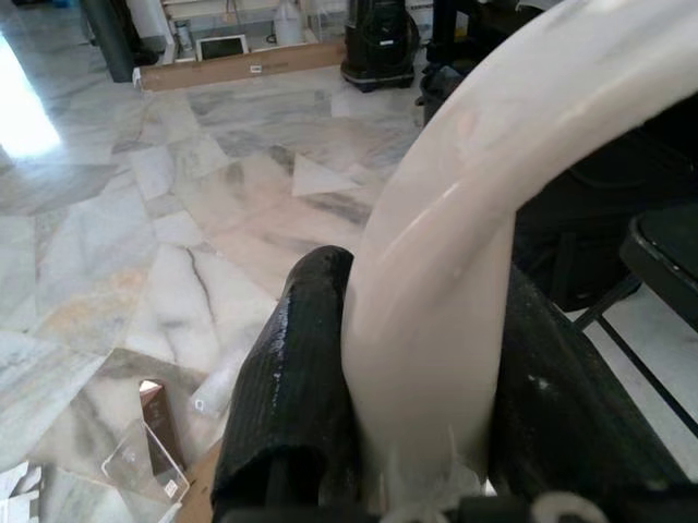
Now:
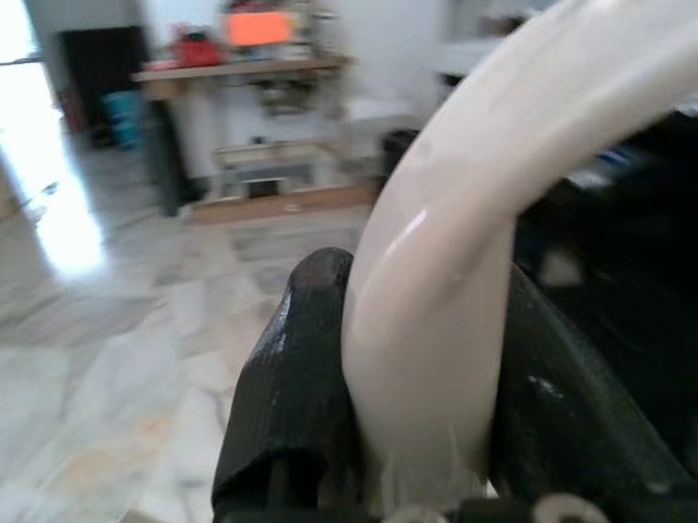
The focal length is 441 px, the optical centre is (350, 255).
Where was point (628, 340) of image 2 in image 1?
[585, 175]
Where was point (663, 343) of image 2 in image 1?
[617, 177]
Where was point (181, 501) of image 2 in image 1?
[165, 338]
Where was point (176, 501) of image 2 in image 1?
[159, 339]
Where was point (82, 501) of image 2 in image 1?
[71, 343]
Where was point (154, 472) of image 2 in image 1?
[135, 317]
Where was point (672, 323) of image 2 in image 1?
[628, 159]
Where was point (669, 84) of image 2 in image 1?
on the gripper
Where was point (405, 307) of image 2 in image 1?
moved
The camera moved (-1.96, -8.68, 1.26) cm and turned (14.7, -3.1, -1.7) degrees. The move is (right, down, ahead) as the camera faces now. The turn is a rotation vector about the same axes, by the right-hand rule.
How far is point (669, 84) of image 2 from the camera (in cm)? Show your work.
Match in image 1: it moves with the camera, so can't triangulate
Depth by eye ≈ 6.2 cm
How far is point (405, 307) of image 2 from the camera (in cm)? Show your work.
Match in image 1: it moved, so can't triangulate
Depth by eye ≈ 8.0 cm
